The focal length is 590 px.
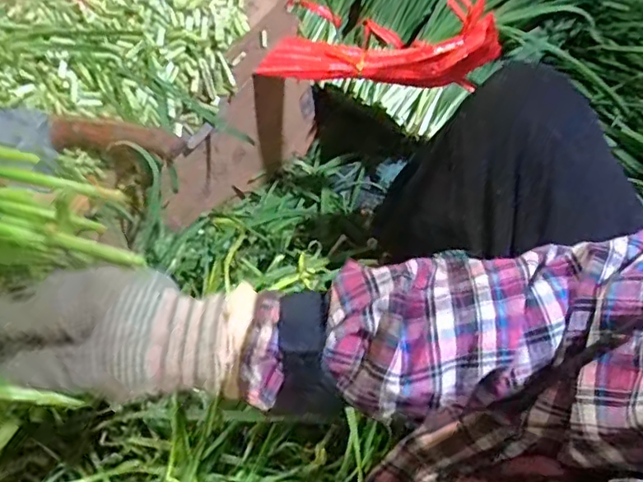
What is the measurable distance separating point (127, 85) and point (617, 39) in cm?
61.8

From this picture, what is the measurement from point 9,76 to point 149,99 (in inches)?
5.31

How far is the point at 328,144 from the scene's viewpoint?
89.6cm

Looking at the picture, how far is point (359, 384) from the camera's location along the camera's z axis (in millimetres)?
307

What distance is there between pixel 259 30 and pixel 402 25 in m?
0.28

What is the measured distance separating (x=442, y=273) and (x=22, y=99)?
44.4 centimetres

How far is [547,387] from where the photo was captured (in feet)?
1.00

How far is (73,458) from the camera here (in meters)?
0.53

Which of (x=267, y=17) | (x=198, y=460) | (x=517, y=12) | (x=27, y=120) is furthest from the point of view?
(x=517, y=12)

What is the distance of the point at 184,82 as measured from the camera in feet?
1.95

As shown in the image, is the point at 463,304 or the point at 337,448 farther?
the point at 337,448

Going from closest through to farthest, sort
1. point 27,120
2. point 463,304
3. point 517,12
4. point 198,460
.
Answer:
1. point 463,304
2. point 198,460
3. point 27,120
4. point 517,12

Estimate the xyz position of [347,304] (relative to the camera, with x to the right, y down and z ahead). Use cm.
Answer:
(1.3, 3.3, 30.8)

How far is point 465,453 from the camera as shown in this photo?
39.7cm

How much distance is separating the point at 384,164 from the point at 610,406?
1.969 ft

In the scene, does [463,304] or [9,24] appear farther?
[9,24]

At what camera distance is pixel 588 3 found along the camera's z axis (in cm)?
77.1

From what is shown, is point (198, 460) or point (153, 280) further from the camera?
point (198, 460)

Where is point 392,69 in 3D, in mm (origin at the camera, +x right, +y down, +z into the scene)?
(72, -175, 597)

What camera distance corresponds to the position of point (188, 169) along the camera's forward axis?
25.26 inches

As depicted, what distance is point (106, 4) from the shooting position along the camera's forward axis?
0.61 metres

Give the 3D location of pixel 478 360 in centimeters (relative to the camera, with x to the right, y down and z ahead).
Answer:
(7.8, 5.9, 29.5)

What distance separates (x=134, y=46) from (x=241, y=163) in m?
0.19
